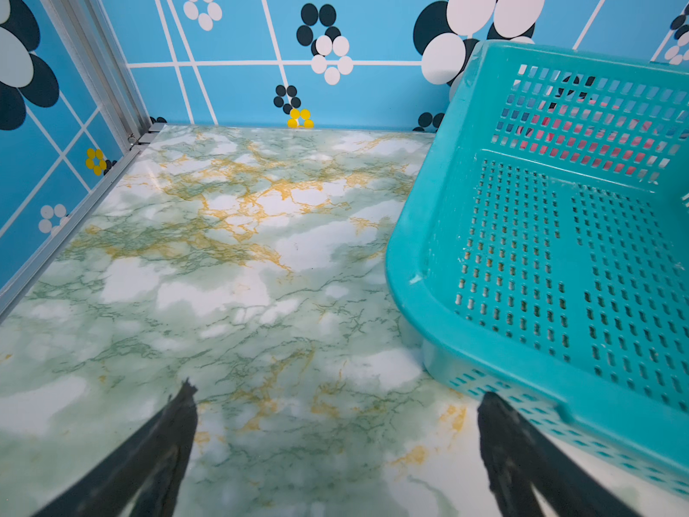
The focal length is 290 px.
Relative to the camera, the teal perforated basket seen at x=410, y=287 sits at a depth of 119 mm.
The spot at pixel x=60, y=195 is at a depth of 288 mm.
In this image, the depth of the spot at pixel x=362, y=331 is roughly 209 mm.
